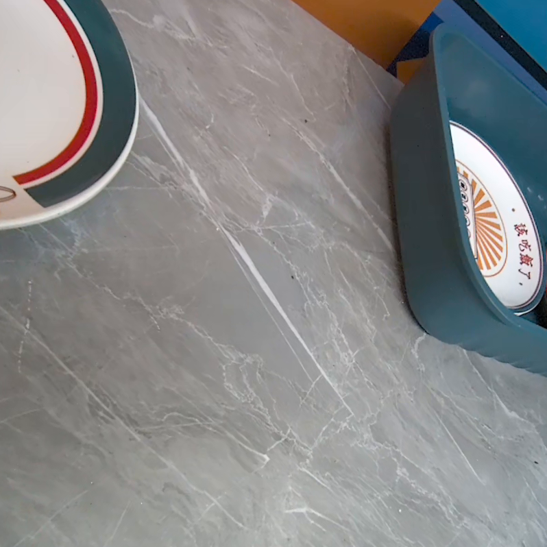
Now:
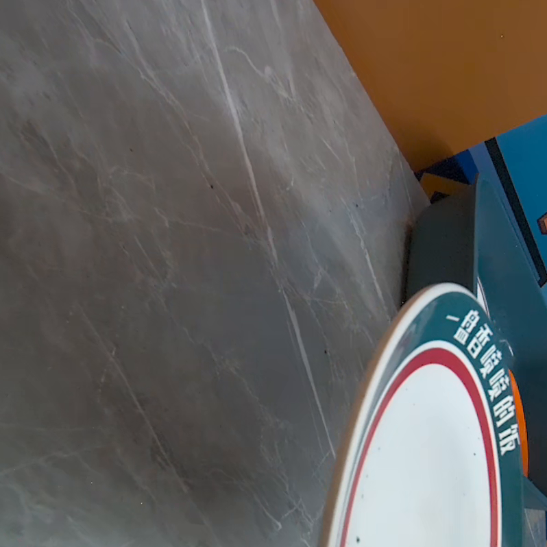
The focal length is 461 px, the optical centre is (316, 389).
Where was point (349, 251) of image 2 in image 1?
[305, 169]
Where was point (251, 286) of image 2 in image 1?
[179, 231]
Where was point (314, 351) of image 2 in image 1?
[276, 279]
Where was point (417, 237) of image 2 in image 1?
[393, 129]
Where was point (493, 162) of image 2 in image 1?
[467, 13]
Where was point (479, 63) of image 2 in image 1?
out of view
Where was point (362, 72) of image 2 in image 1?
out of view
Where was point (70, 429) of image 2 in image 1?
out of view
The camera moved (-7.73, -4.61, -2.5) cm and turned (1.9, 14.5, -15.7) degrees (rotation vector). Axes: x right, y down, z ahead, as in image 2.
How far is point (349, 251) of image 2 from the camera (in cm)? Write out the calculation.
Same point in image 1: (305, 169)
Lens distortion: small, but non-square pixels can throw off triangulation
Depth by eye ≈ 35.5 cm
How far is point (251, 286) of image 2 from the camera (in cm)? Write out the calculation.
Same point in image 1: (179, 231)
Lens distortion: small, but non-square pixels can throw off triangulation
Depth by eye ≈ 26.1 cm
